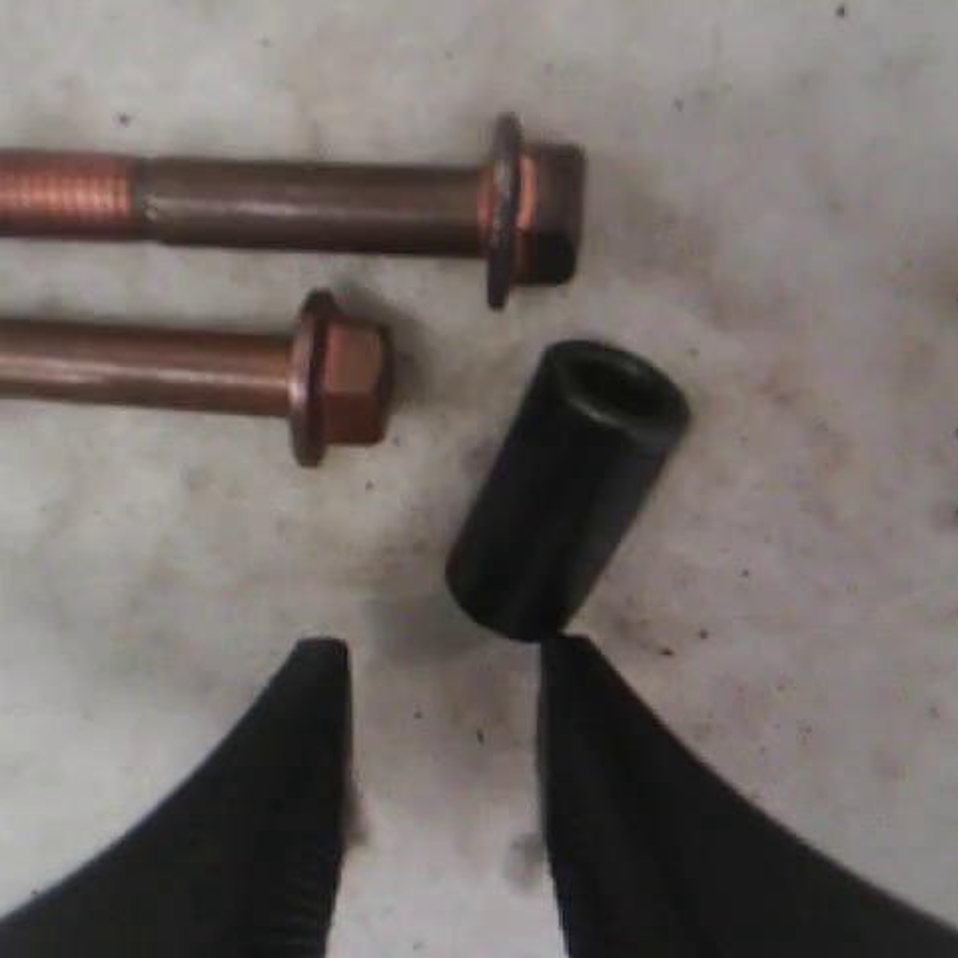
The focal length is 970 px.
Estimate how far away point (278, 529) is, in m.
0.137
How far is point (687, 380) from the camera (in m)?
0.130
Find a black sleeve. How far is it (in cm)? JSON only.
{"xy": [569, 491], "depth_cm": 11.9}
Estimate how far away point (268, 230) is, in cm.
11.2
